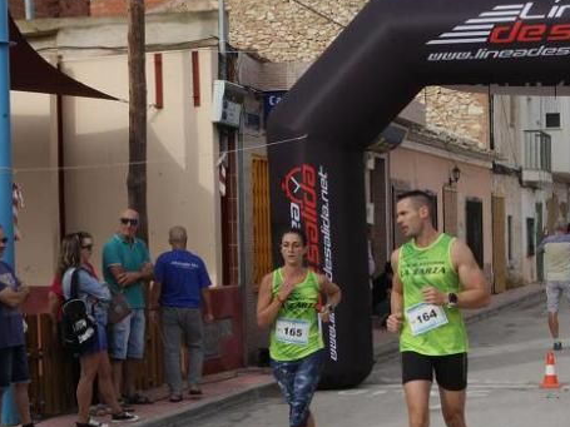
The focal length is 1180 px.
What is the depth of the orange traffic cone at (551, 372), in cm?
1237.5
